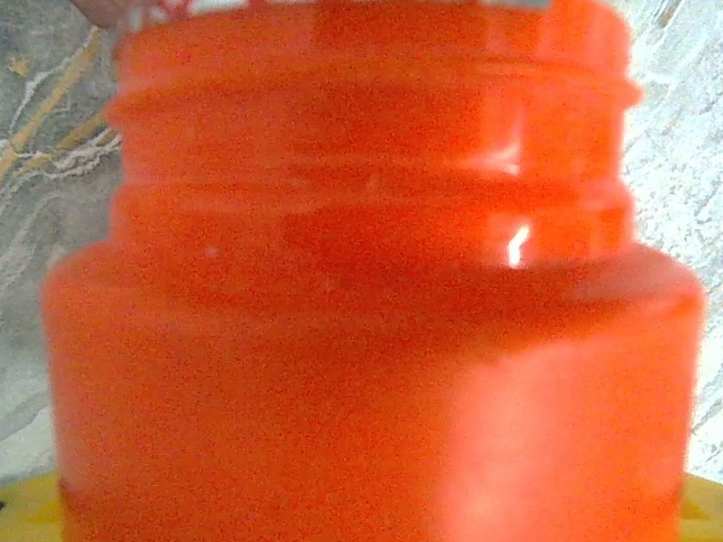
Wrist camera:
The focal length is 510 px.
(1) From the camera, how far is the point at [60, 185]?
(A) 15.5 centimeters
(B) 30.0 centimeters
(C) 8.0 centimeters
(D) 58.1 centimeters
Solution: (C)
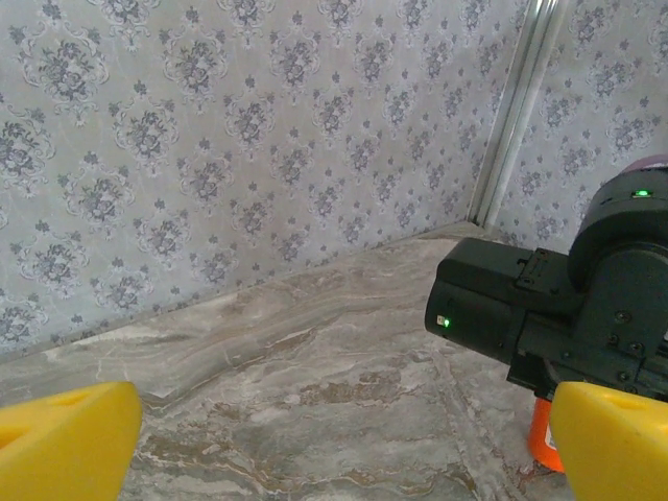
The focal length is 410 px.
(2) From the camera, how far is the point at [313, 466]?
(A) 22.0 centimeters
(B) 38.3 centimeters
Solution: (B)
